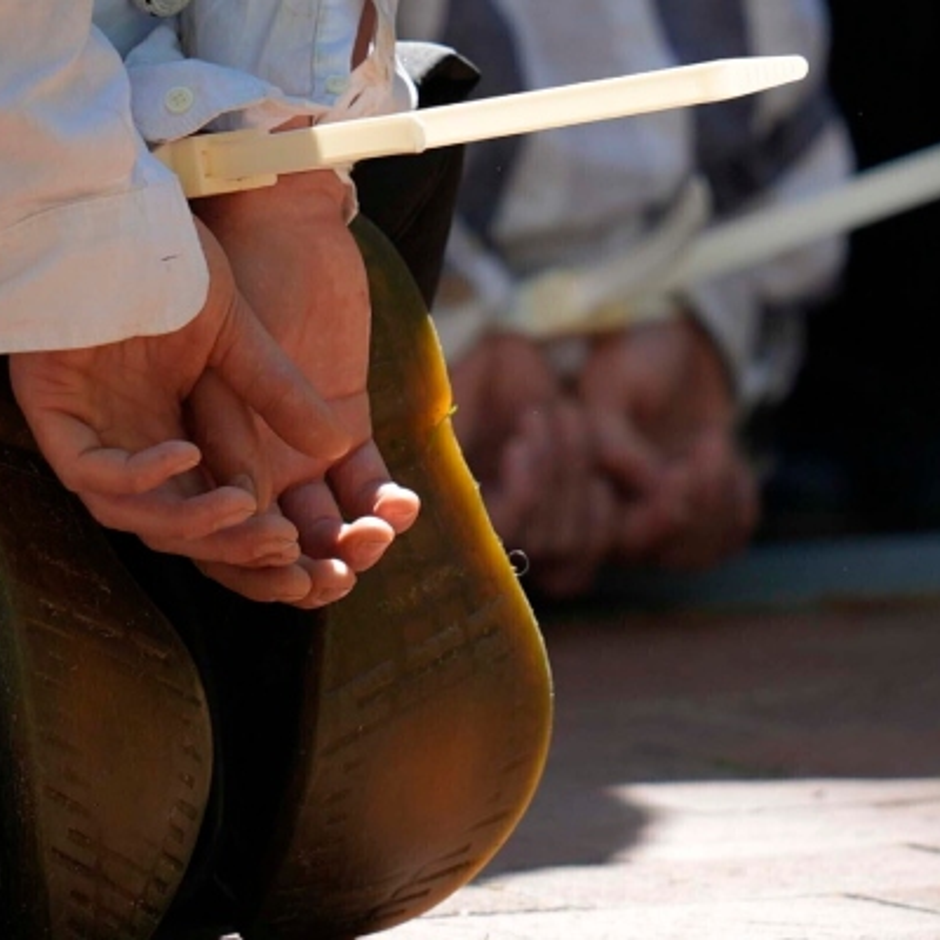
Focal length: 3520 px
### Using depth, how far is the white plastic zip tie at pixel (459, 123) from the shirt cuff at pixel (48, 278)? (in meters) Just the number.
0.18

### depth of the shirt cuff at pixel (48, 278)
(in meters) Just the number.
1.31

